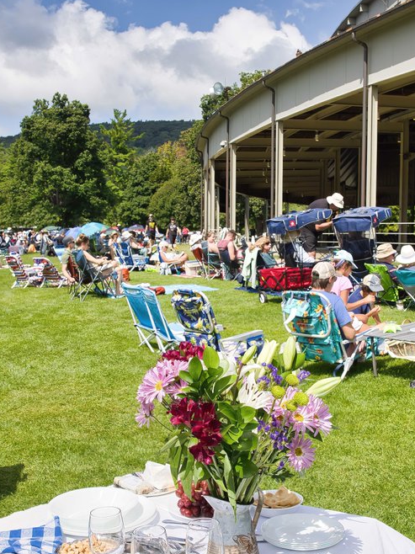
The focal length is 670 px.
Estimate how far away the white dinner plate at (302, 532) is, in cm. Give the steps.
Opposite edges: (260, 532), (344, 532)
Actual span ~ 25.7 cm
Apparent span = 344 - 260 = 84 px
Distance = focal length * actual span / apparent span = 670 * 25.7 / 84 = 205.0 cm
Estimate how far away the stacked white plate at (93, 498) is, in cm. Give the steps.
Opposite edges: (53, 515), (153, 503)
Actual span ~ 33.3 cm
Apparent span = sqrt((153 - 53)**2 + (515 - 503)**2) = 101 px
Distance = focal length * actual span / apparent span = 670 * 33.3 / 101 = 220.9 cm
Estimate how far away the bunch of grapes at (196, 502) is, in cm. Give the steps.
Opposite edges: (176, 506), (211, 506)
Actual span ~ 10.7 cm
Apparent span = 211 - 176 = 35 px
Distance = focal length * actual span / apparent span = 670 * 10.7 / 35 = 204.8 cm
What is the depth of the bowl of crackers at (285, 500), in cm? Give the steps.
Opposite edges: (262, 510), (303, 498)
Actual span ~ 14.3 cm
Apparent span = sqrt((303 - 262)**2 + (510 - 498)**2) = 43 px
Distance = focal length * actual span / apparent span = 670 * 14.3 / 43 = 222.8 cm
